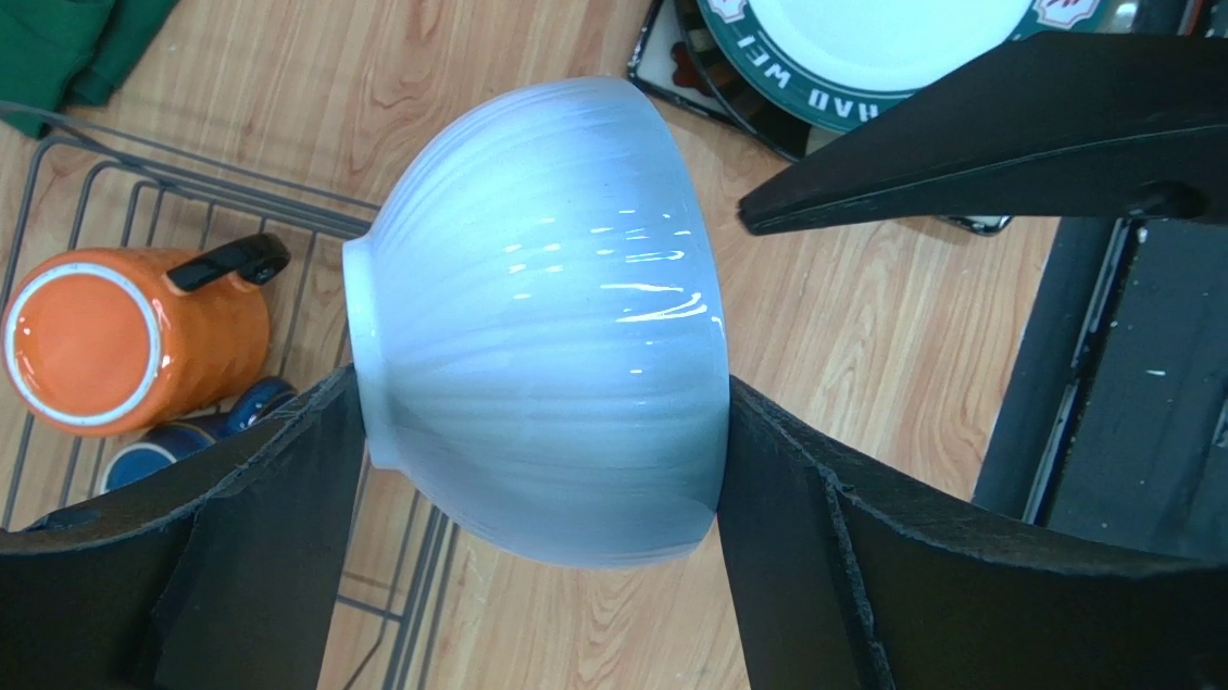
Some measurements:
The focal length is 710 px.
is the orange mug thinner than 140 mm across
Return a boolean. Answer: true
